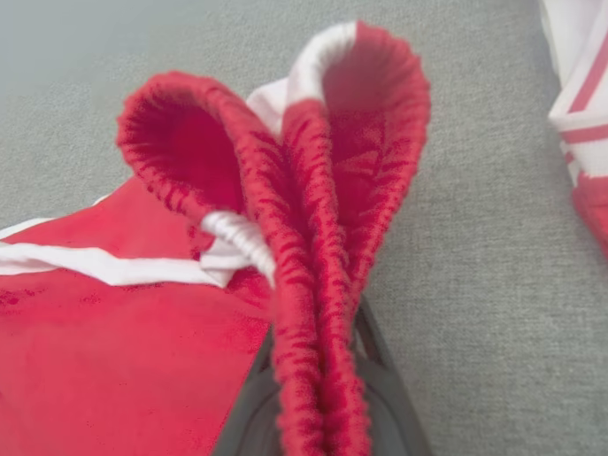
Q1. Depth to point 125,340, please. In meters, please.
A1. About 0.159 m

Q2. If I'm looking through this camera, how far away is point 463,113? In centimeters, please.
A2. About 16.4 cm

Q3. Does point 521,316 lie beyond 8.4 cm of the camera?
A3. Yes

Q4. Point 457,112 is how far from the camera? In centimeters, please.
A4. About 16.5 cm

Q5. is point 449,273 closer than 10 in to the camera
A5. Yes

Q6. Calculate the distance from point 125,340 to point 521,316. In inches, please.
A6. About 5.3 in

